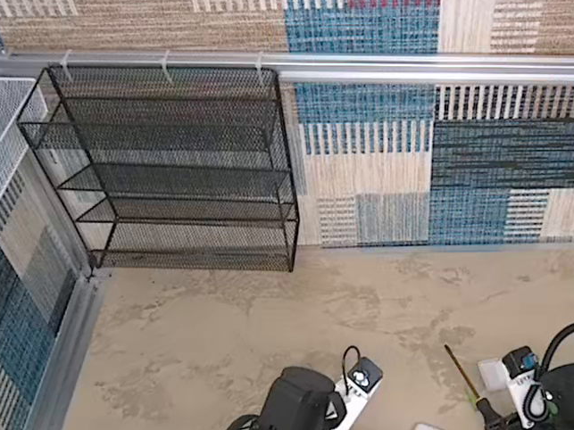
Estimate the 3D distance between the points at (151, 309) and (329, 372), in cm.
34.2
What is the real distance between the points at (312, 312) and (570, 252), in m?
0.482
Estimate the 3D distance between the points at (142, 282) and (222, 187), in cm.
22.5
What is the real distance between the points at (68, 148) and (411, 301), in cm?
61.3
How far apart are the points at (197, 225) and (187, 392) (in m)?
0.263
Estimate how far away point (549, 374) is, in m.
0.755
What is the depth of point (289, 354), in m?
1.112
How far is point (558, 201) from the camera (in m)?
1.215
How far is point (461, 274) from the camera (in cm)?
120.4
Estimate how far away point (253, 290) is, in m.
1.182
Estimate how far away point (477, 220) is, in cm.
124.1
